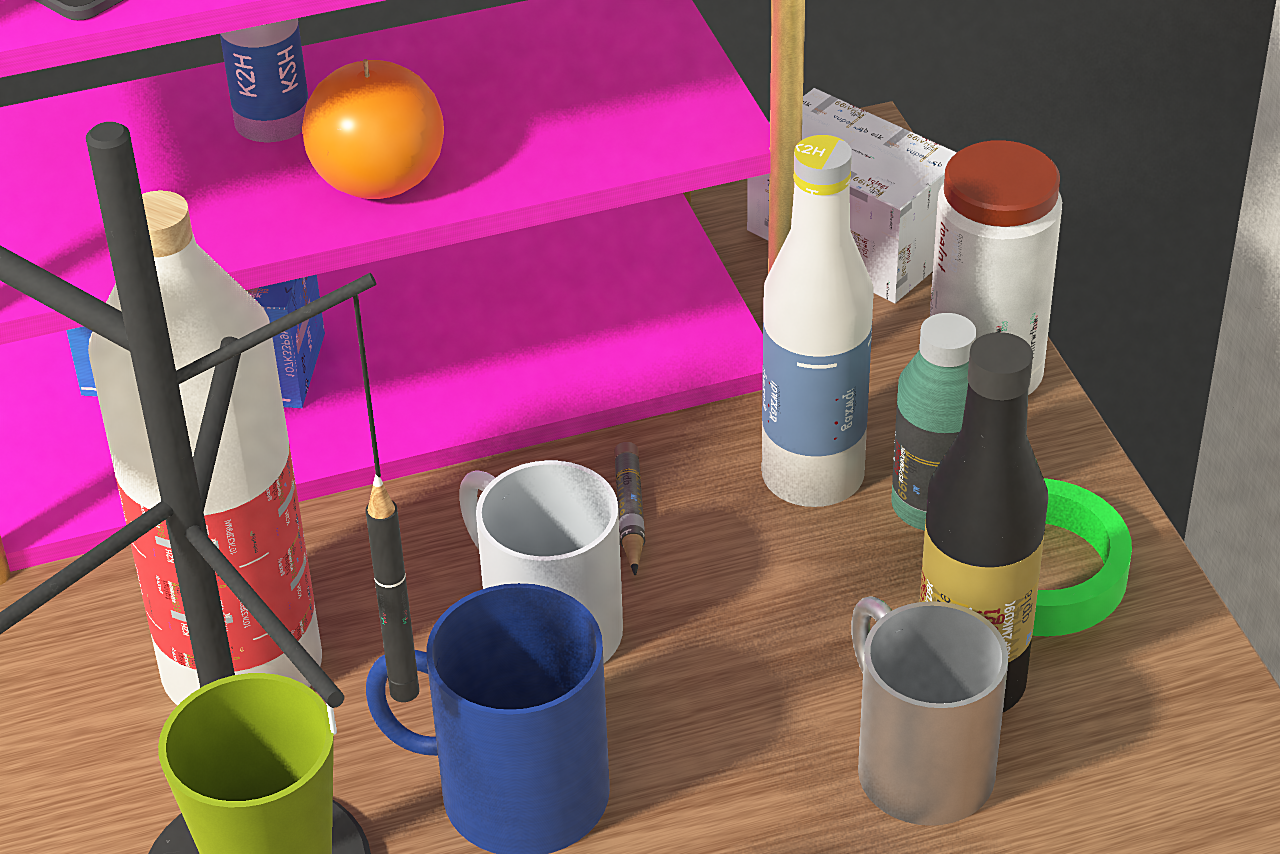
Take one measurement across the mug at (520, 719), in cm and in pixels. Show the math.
Actual size ≈ 13.6 cm
Opposite edges: (444, 613), (595, 824)
Size in the image = √((595 - 444)² + (824 - 613)²) = 259 px
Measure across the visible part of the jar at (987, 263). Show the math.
Actual size ≈ 6.9 cm
Opposite edges: (934, 258), (1054, 271)
Size in the image = √((1054 - 934)² + (271 - 258)²) = 121 px
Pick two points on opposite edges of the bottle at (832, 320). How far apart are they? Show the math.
Actual size ≈ 5.9 cm
Opposite edges: (763, 319), (871, 322)
Size in the image = √((871 - 763)² + (322 - 319)²) = 108 px
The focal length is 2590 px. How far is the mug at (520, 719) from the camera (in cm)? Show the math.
Depth = focal length × actual size / size in the image = 2590 × 13.6 / 259 = 136.0 cm
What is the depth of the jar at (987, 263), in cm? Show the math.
Depth = focal length × actual size / size in the image = 2590 × 6.9 / 121 = 147.7 cm
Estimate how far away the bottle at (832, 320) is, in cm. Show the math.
Depth = focal length × actual size / size in the image = 2590 × 5.9 / 108 = 141.5 cm
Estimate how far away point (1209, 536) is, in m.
2.157
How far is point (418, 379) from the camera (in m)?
1.555
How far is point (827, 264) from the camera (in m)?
1.381
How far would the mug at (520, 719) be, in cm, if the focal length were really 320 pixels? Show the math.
Depth = focal length × actual size / size in the image = 320 × 13.6 / 259 = 16.8 cm
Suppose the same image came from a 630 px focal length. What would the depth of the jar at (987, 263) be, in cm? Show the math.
Depth = focal length × actual size / size in the image = 630 × 6.9 / 121 = 35.9 cm
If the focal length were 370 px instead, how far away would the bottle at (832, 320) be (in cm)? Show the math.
Depth = focal length × actual size / size in the image = 370 × 5.9 / 108 = 20.2 cm
